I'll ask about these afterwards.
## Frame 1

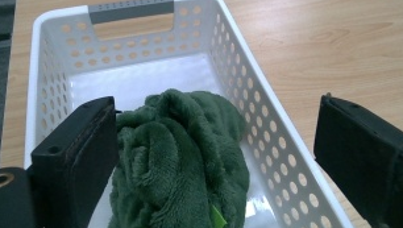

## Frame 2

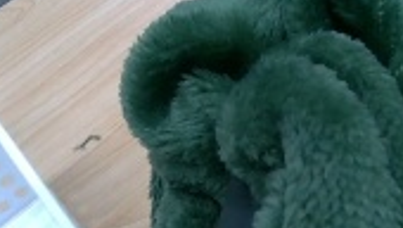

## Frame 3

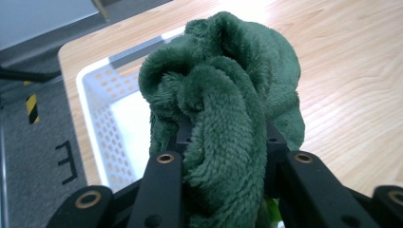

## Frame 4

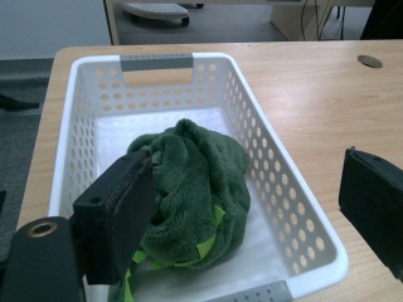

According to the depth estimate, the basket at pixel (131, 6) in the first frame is ten inches from the camera.
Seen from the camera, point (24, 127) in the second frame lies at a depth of fifteen inches.
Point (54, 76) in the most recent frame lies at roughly fifteen inches from the camera.
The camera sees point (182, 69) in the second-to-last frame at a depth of four inches.
